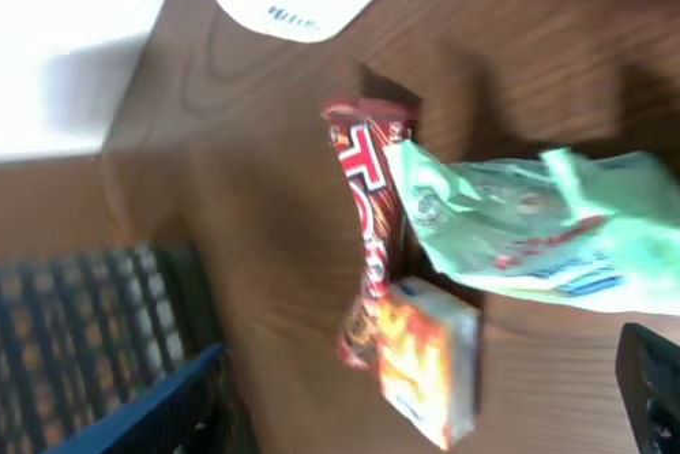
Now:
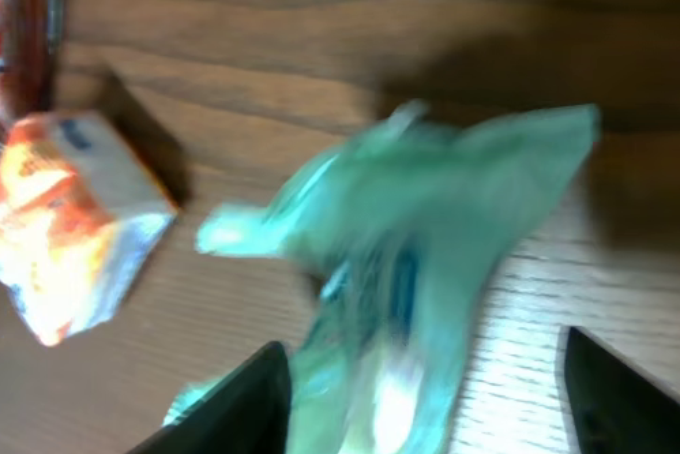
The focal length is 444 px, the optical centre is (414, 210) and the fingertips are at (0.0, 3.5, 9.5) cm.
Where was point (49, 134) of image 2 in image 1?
[394, 293]
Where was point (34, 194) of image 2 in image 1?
[400, 329]
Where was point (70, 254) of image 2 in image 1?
[428, 362]
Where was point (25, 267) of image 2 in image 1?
[410, 388]
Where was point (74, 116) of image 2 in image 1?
[402, 280]
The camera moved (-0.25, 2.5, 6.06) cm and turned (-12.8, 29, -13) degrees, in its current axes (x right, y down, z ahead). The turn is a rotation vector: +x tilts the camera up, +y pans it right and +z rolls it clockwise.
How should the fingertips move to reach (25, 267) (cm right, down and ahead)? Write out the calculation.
In image 1: (410, 388)
Lens distortion: small
Without the rotation = (410, 388) rotated by (12.8, -29, 13) degrees = (137, 266)
Shift in x = 137 - 25 = 112 px
Pixels from centre = 137 - 414 = -277 px
Depth = (focal length × move right - pixels from centre × move ahead) / shift = (444 × (-0.25) - (-277) × 6.06) / 112 = (-111 - (-1678.62)) / 112 = 1567.62 / 112 = 14.0 cm
Right of the camera = (x - centre x) × depth / focal length = (25 - 414) × 14.0 / 444 = -12.3 cm
Down from the camera = (y - centre y) × depth / focal length = (267 - 210) × 14.0 / 444 = 1.8 cm
Offset = (right, down, depth) - fingertips = (-12.3, 1.8, 14.0) - (0.0, 3.5, 9.5) = (-12.3, -1.7, 4.5) cm
Between the fingers? no
